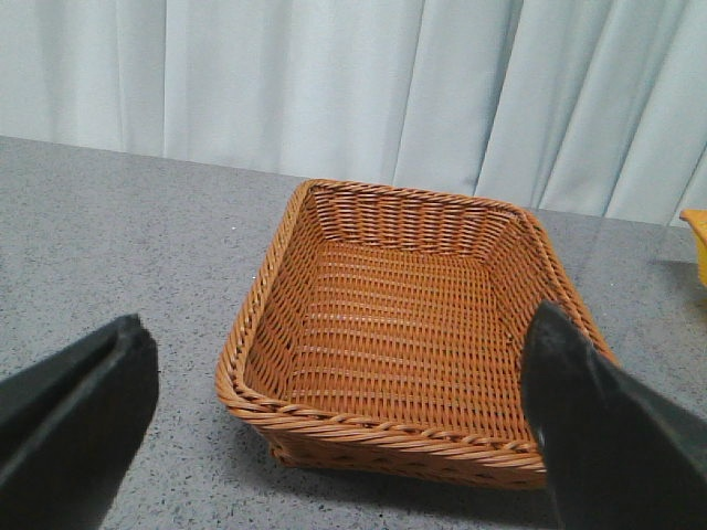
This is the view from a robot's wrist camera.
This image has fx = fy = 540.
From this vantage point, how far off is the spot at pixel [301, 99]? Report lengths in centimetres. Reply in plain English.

The z-distance from the camera to the spot at pixel [301, 99] is 70.0 centimetres.

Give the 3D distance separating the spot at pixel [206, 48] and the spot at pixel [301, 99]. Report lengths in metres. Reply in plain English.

The spot at pixel [206, 48] and the spot at pixel [301, 99] sit about 0.129 metres from each other.

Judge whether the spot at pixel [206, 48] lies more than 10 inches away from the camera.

Yep.

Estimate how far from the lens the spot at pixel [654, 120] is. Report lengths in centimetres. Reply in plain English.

Measured from the camera, the spot at pixel [654, 120] is 69.9 centimetres away.

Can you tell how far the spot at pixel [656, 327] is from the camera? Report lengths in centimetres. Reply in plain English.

From the lens, the spot at pixel [656, 327] is about 51.8 centimetres away.

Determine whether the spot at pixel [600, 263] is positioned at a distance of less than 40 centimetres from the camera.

Nope.

